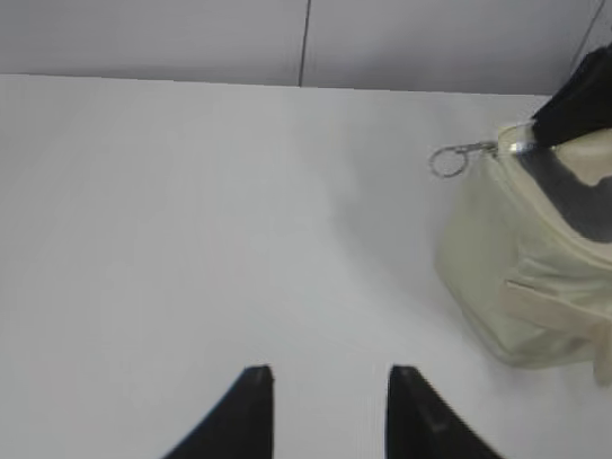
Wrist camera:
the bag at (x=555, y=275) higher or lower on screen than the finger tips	higher
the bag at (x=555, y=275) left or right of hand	right
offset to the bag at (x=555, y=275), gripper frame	right by 15.1 cm / down by 6.9 cm / forward by 23.7 cm
